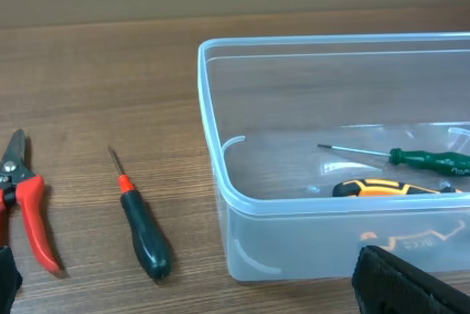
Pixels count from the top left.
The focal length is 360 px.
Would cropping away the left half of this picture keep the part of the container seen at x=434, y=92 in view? yes
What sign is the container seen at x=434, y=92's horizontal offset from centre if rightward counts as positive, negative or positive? positive
